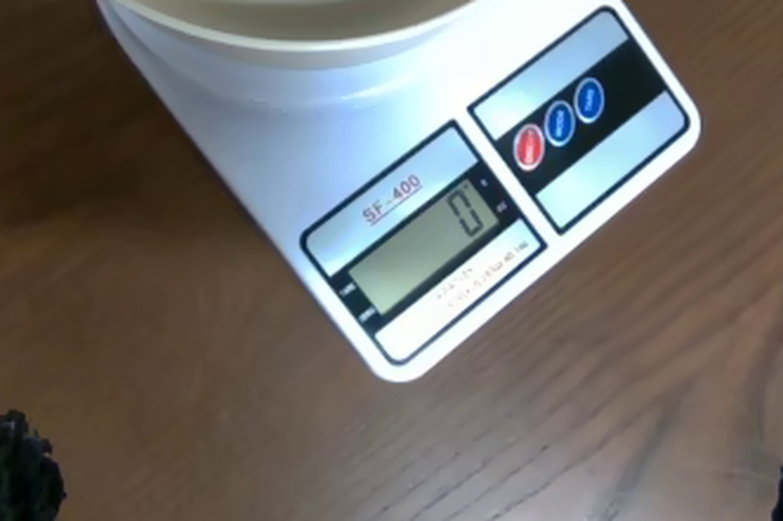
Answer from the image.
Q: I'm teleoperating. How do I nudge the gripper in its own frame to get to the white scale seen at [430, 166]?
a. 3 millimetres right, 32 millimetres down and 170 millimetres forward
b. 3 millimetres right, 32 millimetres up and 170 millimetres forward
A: a.
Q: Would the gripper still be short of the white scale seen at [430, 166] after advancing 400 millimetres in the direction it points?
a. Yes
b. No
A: b.
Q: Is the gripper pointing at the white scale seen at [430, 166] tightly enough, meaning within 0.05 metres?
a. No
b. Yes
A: b.
